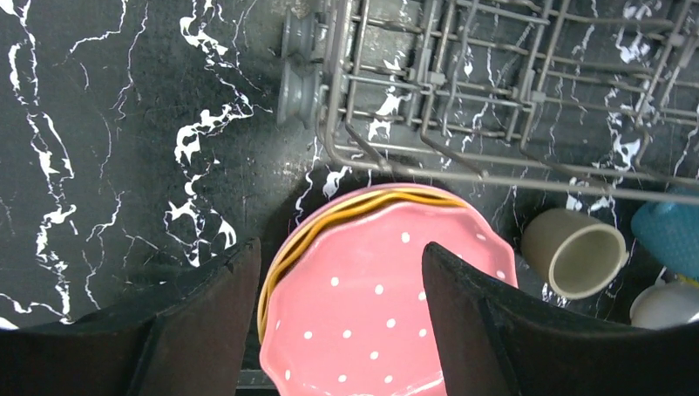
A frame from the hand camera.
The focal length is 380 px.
| measured depth of the surface at [222, 166] (inches) | 11 |
| the surface at [272, 346] to the surface at [222, 166] dist (inches) | 5 |
| estimated depth of the surface at [272, 346] (inches) | 10 |
| farther from viewpoint the surface at [152, 179] vs the surface at [471, 344] | surface at [152, 179] |
| measured depth of the surface at [134, 10] (inches) | 9 |
| the surface at [548, 91] camera distance (inches) | 12 |
| viewer distance to the surface at [206, 97] (inches) | 10 |
